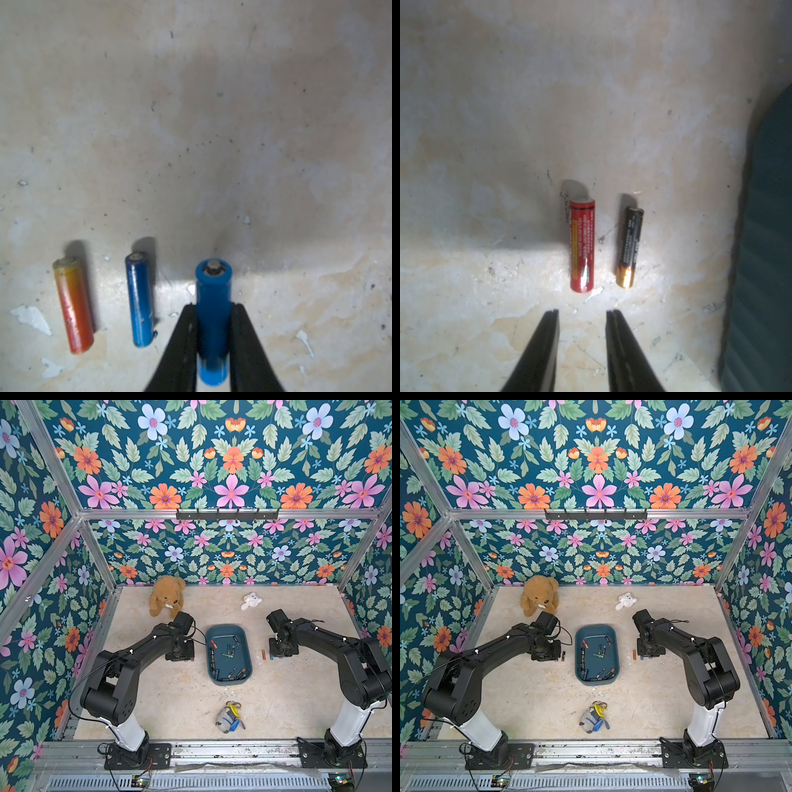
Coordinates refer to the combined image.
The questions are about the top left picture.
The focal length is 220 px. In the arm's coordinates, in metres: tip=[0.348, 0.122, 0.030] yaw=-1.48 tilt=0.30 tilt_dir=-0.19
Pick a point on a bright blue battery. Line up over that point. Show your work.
Bright blue battery: pixel (213, 284)
Going straight down, the gripper lands at: (204, 318)
Offset right in the image ≈ 0.002 m
Offset up in the image ≈ 0.025 m
Image right, in the arm's axes = (cos(yaw), sin(yaw)) = (cos(-1.48), sin(-1.48)) = (0.091, -0.996)
Image up, in the arm's axes = (-sin(yaw), cos(yaw)) = (0.996, 0.091)
Move = offset right × image right + offset up × image up = 0.002 × (0.091, -0.996) + 0.025 × (0.996, 0.091) = (0.025, 0.000) m
Target = tip + move = (0.348, 0.122) + (0.025, 0.000) = (0.373, 0.122) m
Distance to move = √(0.025² + 0.000²) = 0.025 m
Already lined up (within 0.02 m)? 0.025 ≥ 0.02, so no
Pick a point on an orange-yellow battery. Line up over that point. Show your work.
Orange-yellow battery: pixel (73, 303)
Going straight down, the gripper lands at: (204, 318)
Offset right in the image ≈ -0.057 m
Offset up in the image ≈ 0.004 m
Image right, in the arm's axes = (cos(yaw), sin(yaw)) = (cos(-1.48), sin(-1.48)) = (0.091, -0.996)
Image up, in the arm's axes = (-sin(yaw), cos(yaw)) = (0.996, 0.091)
Move = offset right × image right + offset up × image up = -0.057 × (0.091, -0.996) + 0.004 × (0.996, 0.091) = (-0.001, 0.057) m
Target = tip + move = (0.348, 0.122) + (-0.001, 0.057) = (0.347, 0.179) m
Distance to move = √((-0.001)² + 0.057²) = 0.057 m
Already lined up (within 0.02 m)? 0.057 ≥ 0.02, so no
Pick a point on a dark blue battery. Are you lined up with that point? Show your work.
Dark blue battery: pixel (140, 298)
Going straight down, the gripper lands at: (204, 318)
Offset right in the image ≈ -0.029 m
Offset up in the image ≈ 0.006 m
Image right, in the arm's axes = (cos(yaw), sin(yaw)) = (cos(-1.48), sin(-1.48)) = (0.091, -0.996)
Image up, in the arm's axes = (-sin(yaw), cos(yaw)) = (0.996, 0.091)
Move = offset right × image right + offset up × image up = -0.029 × (0.091, -0.996) + 0.006 × (0.996, 0.091) = (0.003, 0.029) m
Target = tip + move = (0.348, 0.122) + (0.003, 0.029) = (0.351, 0.151) m
Distance to move = √(0.003² + 0.029²) = 0.029 m
Lined up (within 0.02 m)? 0.029 ≥ 0.02, so no
